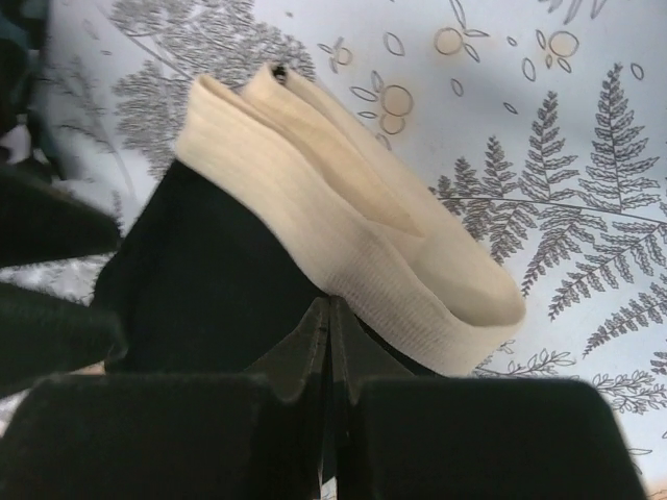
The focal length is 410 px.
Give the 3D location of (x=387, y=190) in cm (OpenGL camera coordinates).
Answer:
(1.8, 2.2, -13.9)

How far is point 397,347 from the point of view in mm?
142

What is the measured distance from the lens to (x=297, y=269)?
0.534 feet

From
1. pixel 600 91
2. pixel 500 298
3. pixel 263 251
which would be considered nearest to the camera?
pixel 600 91

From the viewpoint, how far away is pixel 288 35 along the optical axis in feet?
0.481

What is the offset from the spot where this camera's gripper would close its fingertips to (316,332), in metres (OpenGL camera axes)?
(-0.003, -0.001, 0.042)

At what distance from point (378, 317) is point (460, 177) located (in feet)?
0.184

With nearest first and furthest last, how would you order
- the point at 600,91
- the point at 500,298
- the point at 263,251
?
the point at 600,91, the point at 500,298, the point at 263,251

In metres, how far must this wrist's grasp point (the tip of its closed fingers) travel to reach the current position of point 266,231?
0.040

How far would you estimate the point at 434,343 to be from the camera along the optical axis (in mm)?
138

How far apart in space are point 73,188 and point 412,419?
222 millimetres

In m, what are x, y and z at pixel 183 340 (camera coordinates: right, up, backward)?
(-0.072, -0.041, -0.196)

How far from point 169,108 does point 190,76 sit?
0.017m

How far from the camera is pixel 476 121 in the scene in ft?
0.444

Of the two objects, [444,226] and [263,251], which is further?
[263,251]

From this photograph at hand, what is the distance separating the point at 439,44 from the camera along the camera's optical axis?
5.20 inches

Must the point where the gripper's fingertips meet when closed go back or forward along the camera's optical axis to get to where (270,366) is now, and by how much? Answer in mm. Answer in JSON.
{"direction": "back", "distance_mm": 64}

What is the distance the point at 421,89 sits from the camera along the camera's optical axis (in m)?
0.138

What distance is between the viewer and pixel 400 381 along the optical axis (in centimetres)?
3.5

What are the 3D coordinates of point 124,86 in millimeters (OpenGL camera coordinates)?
(-90, 72, -175)

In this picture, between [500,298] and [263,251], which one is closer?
[500,298]

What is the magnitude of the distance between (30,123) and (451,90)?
177 mm

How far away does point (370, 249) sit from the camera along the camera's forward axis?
0.440ft

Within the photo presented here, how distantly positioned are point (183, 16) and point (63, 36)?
6.4 cm

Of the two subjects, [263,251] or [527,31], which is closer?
[527,31]

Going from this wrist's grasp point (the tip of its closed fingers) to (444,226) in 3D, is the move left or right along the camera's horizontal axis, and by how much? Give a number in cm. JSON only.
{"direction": "right", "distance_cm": 4.0}

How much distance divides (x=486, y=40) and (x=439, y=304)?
8.5 cm
